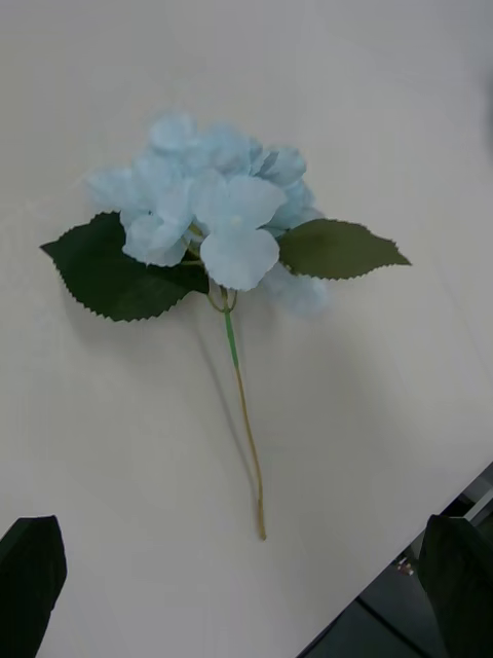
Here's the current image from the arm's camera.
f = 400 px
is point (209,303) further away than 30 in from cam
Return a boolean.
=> false
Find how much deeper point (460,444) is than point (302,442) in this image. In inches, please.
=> About 2.5 in.
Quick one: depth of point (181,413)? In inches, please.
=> 12.3 in, roughly.
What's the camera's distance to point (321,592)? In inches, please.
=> Point (321,592) sits about 14.5 in away.
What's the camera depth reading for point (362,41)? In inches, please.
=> 13.6 in.
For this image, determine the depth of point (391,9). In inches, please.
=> Looks like 14.0 in.
